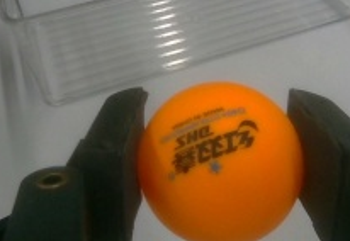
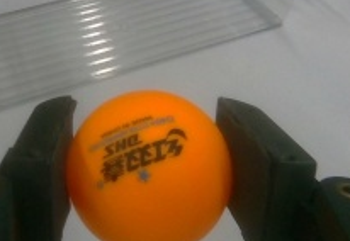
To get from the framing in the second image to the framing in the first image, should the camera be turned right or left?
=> left
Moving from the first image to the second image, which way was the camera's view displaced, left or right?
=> right
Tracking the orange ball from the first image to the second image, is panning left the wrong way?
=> no
